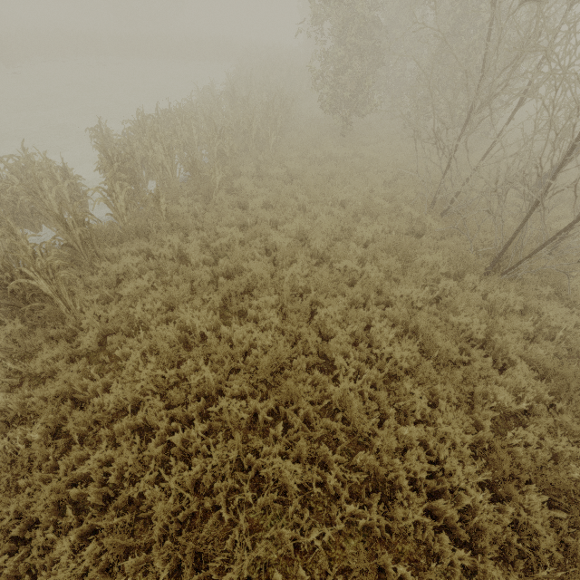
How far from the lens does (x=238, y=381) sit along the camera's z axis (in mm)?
4961

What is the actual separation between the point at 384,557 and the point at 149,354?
446 centimetres

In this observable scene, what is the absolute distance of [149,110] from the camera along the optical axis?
1844 cm

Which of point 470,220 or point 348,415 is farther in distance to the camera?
point 470,220

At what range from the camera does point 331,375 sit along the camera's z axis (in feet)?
16.1

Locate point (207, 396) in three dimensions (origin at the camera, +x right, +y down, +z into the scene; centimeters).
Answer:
(-141, 180, 491)

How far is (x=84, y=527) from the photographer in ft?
11.4

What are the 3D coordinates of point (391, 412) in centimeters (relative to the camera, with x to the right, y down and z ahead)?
(163, 199, 469)

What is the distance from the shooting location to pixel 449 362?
5.61 metres

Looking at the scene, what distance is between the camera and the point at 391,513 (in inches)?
148

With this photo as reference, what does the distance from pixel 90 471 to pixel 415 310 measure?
6088 mm

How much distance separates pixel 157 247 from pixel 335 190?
557cm

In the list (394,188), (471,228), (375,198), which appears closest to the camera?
(471,228)

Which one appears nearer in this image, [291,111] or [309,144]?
[309,144]

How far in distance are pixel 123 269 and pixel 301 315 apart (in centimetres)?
418

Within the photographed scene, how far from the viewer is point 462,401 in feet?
15.9

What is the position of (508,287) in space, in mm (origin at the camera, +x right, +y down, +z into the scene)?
(4720, -49, 6254)

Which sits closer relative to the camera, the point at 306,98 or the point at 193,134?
the point at 193,134

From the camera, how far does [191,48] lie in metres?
29.7

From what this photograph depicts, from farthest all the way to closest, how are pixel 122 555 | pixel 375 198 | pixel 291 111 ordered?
pixel 291 111 > pixel 375 198 > pixel 122 555

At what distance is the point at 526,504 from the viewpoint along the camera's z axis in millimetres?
3795

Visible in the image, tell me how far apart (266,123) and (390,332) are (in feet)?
38.8

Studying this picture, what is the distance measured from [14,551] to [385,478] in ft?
15.3
